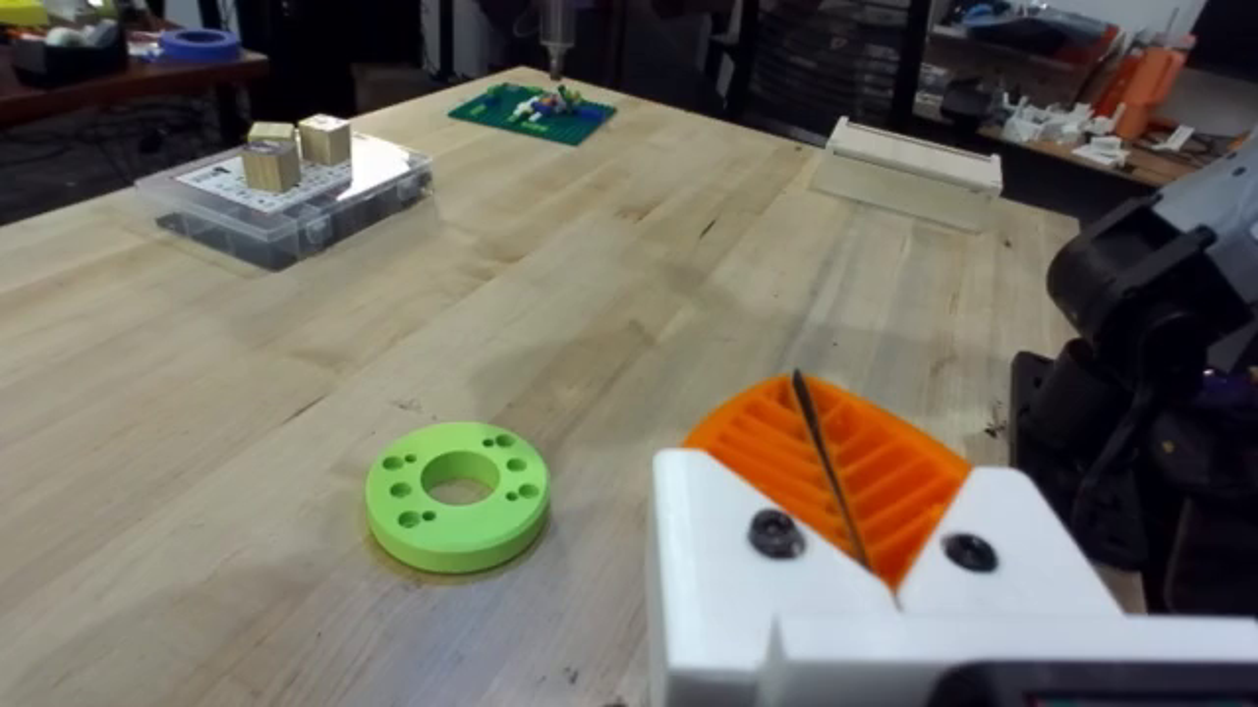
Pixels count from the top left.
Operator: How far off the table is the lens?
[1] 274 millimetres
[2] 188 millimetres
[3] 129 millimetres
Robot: [1] 274 millimetres
